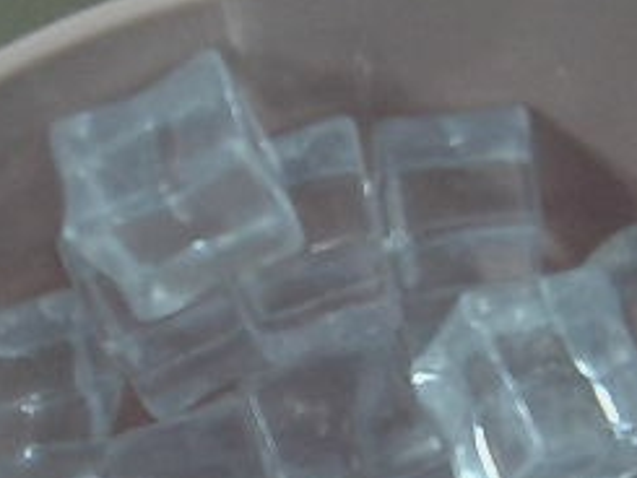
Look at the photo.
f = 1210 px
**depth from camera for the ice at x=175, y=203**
15.1 centimetres

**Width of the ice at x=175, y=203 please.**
2.8 centimetres

